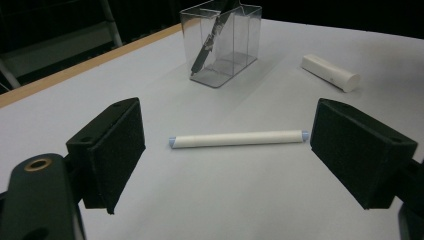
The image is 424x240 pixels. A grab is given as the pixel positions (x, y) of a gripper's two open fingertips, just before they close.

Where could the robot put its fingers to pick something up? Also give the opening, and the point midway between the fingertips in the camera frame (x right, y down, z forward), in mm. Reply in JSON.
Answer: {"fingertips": [[236, 131], [239, 152]], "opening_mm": 32, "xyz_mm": [28, 23, 235]}

